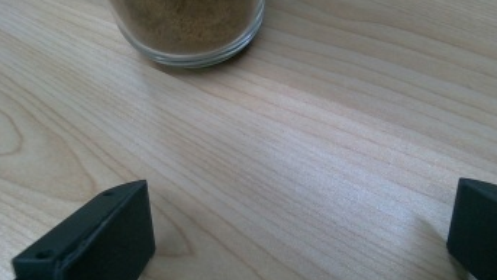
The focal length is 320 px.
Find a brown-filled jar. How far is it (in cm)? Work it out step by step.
Position in the image: (184, 23)
Edge pixels: (120, 31), (257, 31)
Span in the image = 257 - 120 = 137 px
Actual span ~ 3.9 cm
Depth = focal length * actual span / span in the image = 320 * 3.9 / 137 = 9.1 cm
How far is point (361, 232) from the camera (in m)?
0.076
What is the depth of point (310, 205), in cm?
8.0
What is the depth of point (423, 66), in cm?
10.1
